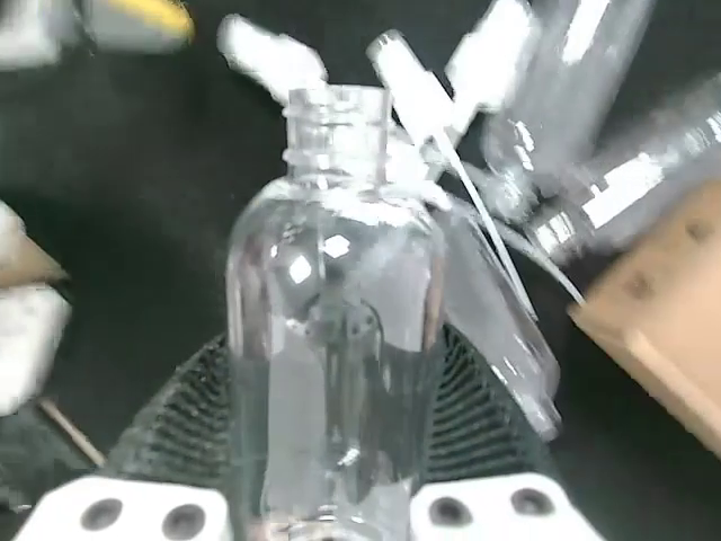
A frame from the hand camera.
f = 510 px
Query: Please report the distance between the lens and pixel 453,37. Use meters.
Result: About 0.238 m.
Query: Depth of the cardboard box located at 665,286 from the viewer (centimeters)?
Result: Somewhere near 22.2 cm.
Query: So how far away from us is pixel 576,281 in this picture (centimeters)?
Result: That's 25.1 cm.
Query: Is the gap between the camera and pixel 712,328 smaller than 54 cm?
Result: Yep
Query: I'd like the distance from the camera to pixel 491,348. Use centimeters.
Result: About 24.9 cm from the camera.
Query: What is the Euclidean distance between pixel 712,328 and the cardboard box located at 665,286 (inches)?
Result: 1.6 in
